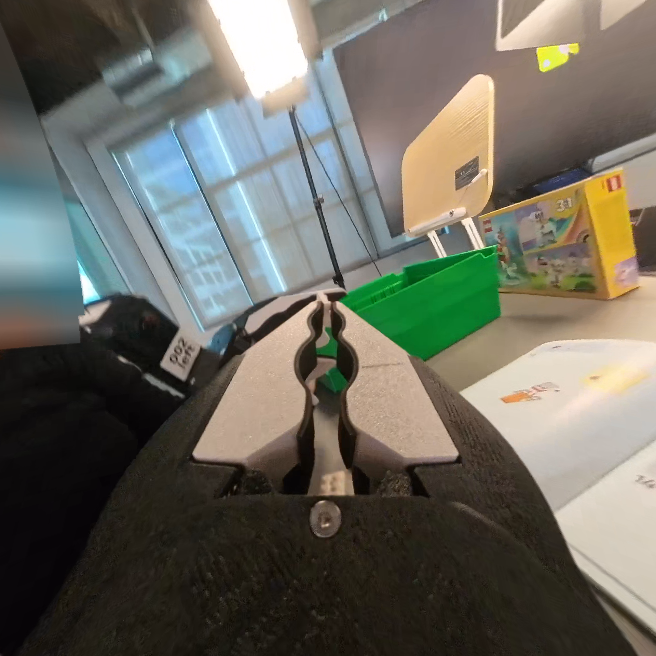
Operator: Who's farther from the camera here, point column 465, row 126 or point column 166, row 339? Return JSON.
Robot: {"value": "point column 465, row 126"}
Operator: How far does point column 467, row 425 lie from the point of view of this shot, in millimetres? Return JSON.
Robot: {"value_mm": 71}
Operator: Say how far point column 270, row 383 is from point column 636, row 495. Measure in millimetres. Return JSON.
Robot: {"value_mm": 185}
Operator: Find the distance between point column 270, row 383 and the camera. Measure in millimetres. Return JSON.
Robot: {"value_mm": 85}
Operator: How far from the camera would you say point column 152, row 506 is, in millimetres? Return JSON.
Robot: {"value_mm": 56}
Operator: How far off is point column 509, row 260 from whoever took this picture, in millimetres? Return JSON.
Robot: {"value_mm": 456}
